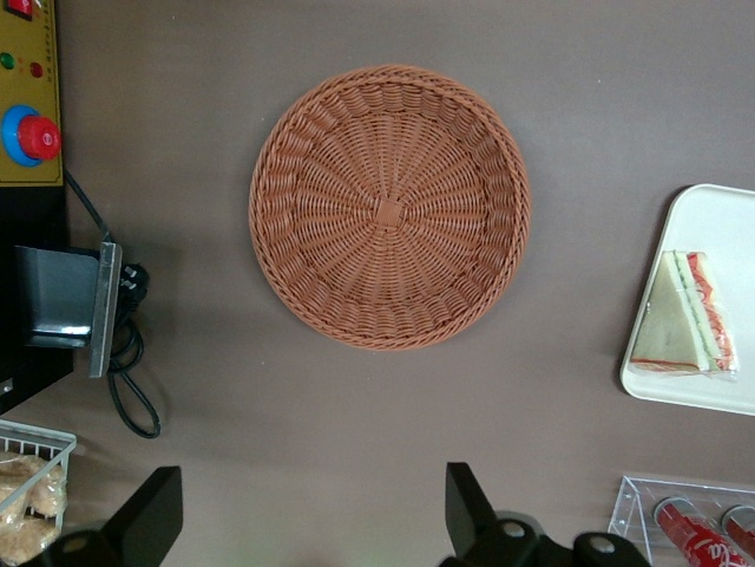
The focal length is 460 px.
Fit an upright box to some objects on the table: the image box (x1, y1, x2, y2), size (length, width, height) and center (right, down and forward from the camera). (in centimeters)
1. brown wicker basket: [249, 66, 530, 350]; [28.3, 28.0, 5.8]; [1.2, -7.5, 50.3] cm

